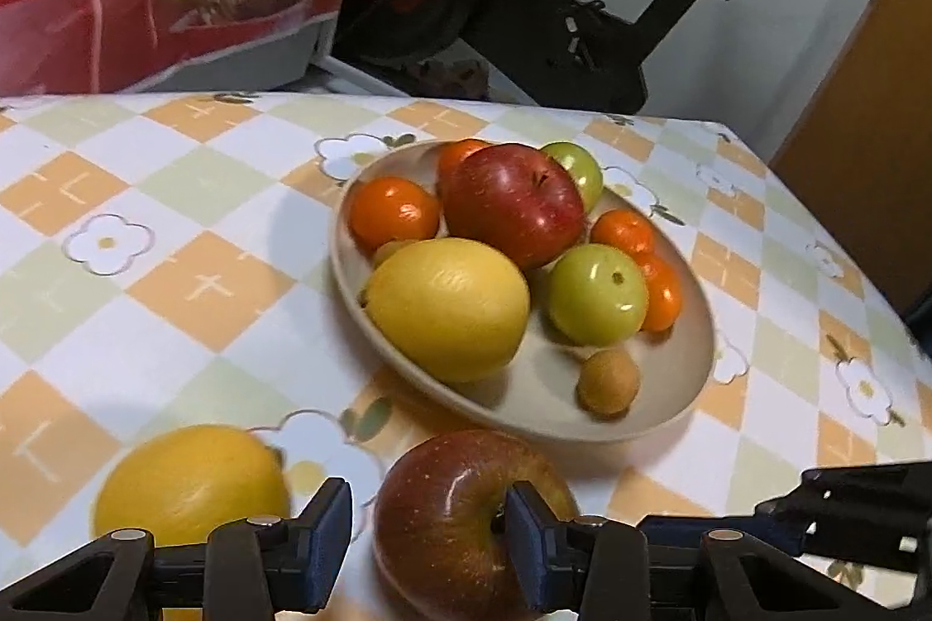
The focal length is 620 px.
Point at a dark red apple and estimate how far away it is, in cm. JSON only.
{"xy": [439, 552], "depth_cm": 14.8}
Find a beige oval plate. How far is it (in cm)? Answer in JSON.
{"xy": [531, 399], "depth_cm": 26.5}
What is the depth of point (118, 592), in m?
0.076
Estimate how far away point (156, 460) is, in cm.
15.6
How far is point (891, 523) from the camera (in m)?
0.151
